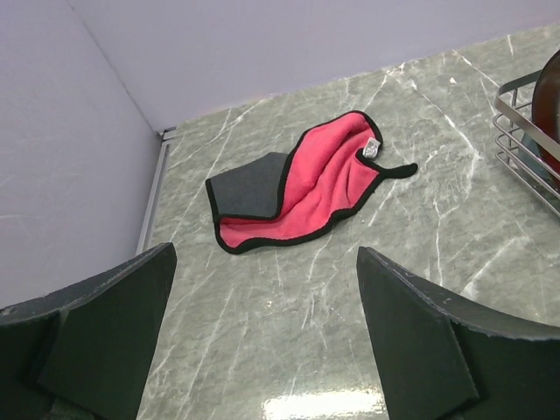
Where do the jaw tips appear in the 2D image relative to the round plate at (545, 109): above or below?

Below

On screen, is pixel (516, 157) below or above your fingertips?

Above

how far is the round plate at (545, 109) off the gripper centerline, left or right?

Right by 251 mm

